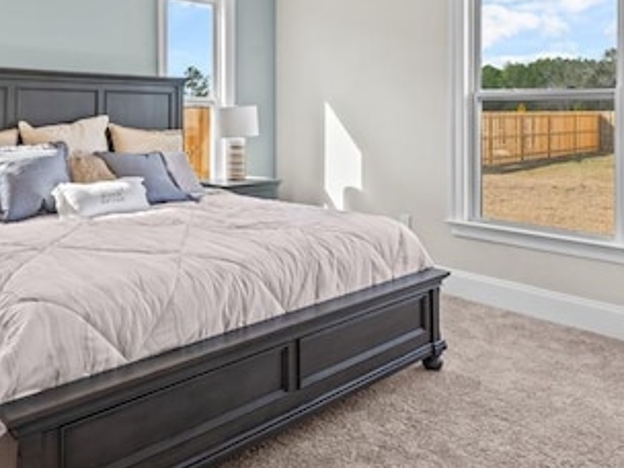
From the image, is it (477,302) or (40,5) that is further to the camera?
(477,302)

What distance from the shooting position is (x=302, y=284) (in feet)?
7.91

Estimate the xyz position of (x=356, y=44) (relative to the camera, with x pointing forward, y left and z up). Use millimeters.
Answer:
(4760, -328, 1494)

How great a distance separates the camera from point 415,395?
2.86 meters

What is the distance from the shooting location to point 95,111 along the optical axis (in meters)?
3.93

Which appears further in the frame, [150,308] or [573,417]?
[573,417]

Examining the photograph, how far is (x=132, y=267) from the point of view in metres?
1.96

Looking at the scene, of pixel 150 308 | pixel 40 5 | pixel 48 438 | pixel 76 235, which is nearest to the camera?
pixel 48 438

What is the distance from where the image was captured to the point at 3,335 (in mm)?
1617

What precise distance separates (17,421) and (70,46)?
310cm

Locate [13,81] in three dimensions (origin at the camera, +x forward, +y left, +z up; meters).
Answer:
(3.49, 1.85, 0.94)

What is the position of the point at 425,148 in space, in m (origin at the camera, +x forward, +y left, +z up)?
(4.47, -0.78, 0.62)

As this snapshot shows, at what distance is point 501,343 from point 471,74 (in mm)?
1802

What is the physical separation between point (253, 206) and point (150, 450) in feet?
5.59

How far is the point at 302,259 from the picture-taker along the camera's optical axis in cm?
244

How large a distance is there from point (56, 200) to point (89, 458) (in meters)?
1.64

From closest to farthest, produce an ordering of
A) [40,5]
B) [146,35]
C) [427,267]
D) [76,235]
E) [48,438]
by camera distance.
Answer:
[48,438] < [76,235] < [427,267] < [40,5] < [146,35]

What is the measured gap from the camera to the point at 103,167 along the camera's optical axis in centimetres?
343

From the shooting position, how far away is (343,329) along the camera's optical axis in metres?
2.56

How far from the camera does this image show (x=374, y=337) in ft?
9.00

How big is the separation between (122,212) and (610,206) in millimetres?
2804

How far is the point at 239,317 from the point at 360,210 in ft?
9.51

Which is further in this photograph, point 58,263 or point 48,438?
point 58,263
